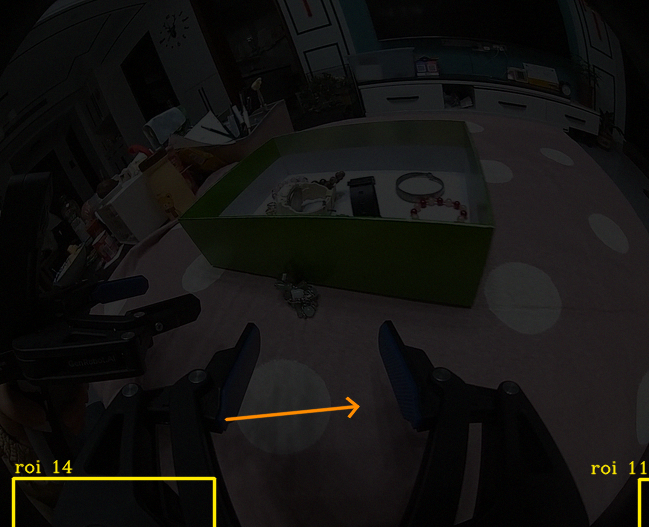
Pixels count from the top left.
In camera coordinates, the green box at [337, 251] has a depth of 7 inches.
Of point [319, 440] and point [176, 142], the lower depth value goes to point [319, 440].
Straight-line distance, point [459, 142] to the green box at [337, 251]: 9 inches.
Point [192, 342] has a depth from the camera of 8 inches.
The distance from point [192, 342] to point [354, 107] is 81 inches.
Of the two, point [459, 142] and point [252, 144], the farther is point [252, 144].
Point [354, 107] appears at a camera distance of 68 inches.
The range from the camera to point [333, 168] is 14 inches.
